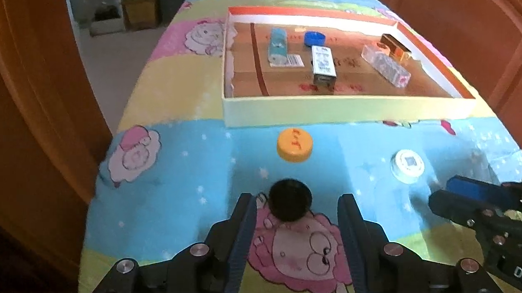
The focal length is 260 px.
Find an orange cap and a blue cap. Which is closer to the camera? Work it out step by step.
Orange cap: pixel (295, 142), depth ≈ 20.8 cm
Blue cap: pixel (311, 39), depth ≈ 33.7 cm
Compare the depths: 20.8 < 33.7
Closer to the camera: orange cap
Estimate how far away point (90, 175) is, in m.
0.157
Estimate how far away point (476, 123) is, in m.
0.293
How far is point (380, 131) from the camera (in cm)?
24.8
